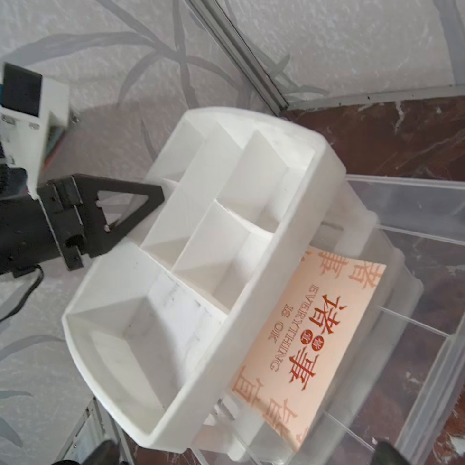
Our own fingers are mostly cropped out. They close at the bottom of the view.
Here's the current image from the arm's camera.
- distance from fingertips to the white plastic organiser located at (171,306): 22.6 centimeters
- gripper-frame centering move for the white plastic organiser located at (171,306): left: 7.0 centimeters, then down: 7.9 centimeters
